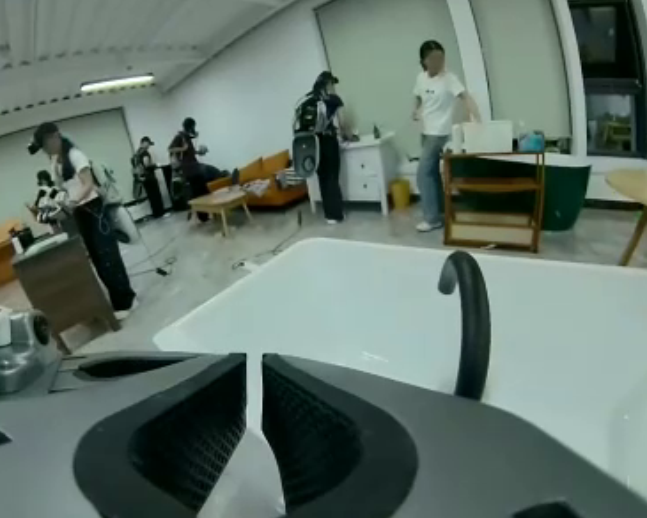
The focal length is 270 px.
Work out how far the spout near column 468, row 318 is from the camera's viewpoint. (Unit: cm) Number only. If something is missing from the image, reply "unknown".
22
Measure the surface at column 474, row 91 to the surface at column 16, row 167, straight line. (Unit: cm) Number only.
657
